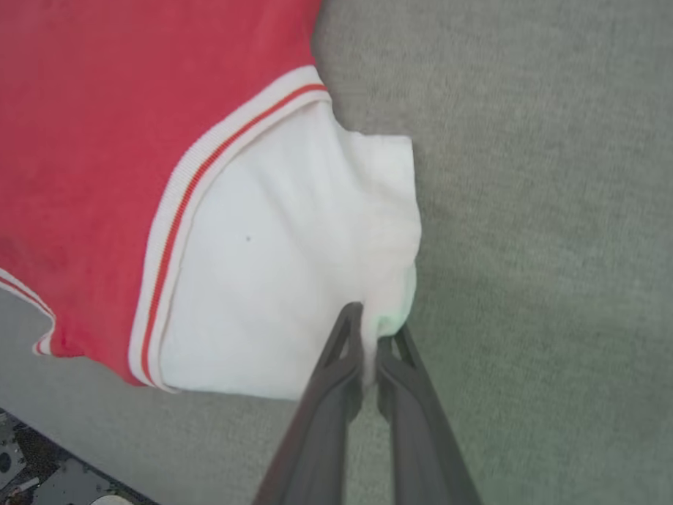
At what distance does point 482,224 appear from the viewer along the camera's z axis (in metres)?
0.153

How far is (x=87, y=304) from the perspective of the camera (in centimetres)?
17.0

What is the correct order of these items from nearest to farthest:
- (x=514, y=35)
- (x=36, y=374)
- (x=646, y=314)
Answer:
(x=646, y=314) < (x=514, y=35) < (x=36, y=374)

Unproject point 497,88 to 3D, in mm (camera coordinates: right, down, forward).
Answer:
(75, -76, 161)

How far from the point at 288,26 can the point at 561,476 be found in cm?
21.8

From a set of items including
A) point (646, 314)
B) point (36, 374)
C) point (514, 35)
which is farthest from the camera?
point (36, 374)

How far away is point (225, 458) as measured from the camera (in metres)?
0.169

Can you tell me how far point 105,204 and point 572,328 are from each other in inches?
8.34

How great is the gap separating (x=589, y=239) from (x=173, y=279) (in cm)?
17.3

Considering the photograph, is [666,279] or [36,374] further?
[36,374]

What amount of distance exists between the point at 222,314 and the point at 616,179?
17.3cm

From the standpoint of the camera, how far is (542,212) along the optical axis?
148mm

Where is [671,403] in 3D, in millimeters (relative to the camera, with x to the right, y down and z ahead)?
(125, 57, 123)

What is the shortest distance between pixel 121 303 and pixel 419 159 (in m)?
0.145

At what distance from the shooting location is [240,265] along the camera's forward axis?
0.493 ft

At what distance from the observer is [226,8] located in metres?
0.171

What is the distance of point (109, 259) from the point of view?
17.0 centimetres

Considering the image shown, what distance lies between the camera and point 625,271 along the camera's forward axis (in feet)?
0.446

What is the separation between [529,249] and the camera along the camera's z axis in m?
0.147

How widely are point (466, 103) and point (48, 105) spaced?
212 mm

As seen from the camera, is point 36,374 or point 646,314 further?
point 36,374

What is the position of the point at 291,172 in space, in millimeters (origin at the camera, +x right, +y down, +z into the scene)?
(-18, -32, 150)

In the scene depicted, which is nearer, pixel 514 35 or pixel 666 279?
pixel 666 279
